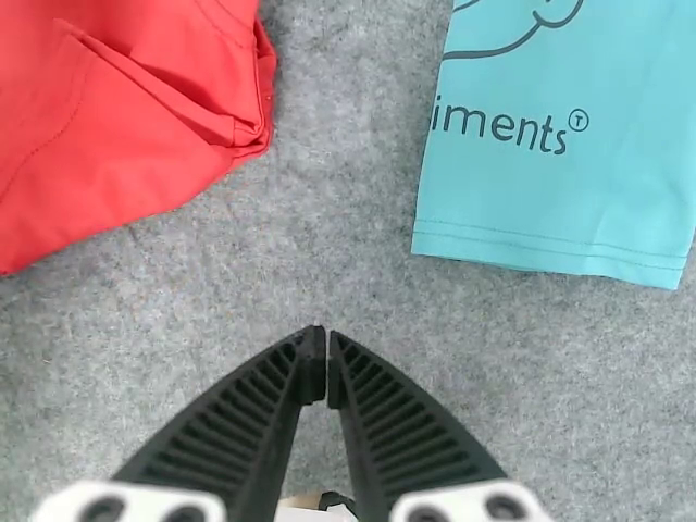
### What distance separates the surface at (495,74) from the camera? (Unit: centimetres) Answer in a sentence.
In camera coordinates, the surface at (495,74) has a depth of 24.1 centimetres.

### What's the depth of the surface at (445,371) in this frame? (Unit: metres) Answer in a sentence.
Measured from the camera, the surface at (445,371) is 0.276 metres away.

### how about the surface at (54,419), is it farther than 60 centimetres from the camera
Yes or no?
No

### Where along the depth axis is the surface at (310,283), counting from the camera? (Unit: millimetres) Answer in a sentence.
In this image, the depth of the surface at (310,283) is roughly 269 millimetres.

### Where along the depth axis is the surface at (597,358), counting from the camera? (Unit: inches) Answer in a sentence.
The range from the camera to the surface at (597,358) is 11.0 inches.

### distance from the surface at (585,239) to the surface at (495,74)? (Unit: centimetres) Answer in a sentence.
The surface at (585,239) and the surface at (495,74) are 9.4 centimetres apart.

